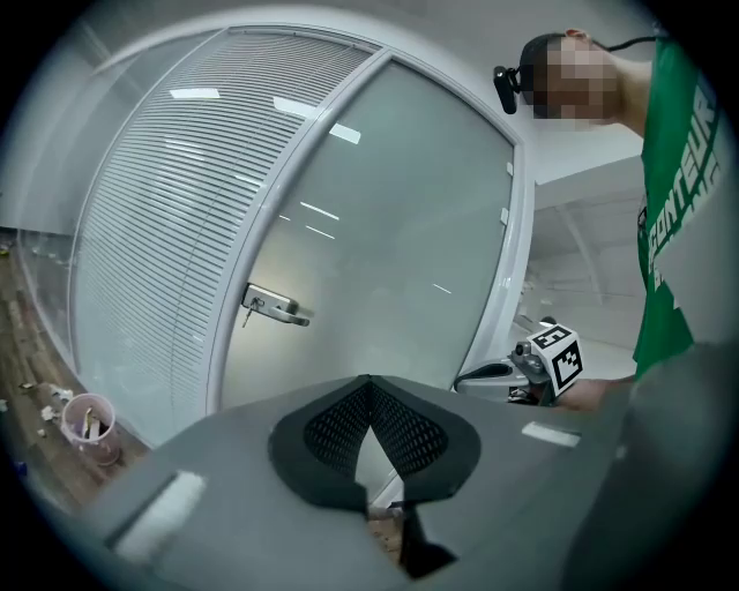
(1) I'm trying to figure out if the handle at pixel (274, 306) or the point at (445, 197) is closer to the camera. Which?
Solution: the handle at pixel (274, 306)
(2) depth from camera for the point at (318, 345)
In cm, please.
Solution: 53.0 centimeters
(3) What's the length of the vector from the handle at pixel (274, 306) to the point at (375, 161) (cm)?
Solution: 59.0 centimeters
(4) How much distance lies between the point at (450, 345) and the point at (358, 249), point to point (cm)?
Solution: 51.7 centimeters
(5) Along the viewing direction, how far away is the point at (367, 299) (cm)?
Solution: 55.9 centimeters
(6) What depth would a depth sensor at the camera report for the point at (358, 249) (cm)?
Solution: 54.0 centimeters
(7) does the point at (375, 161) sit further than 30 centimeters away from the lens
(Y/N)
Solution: Y
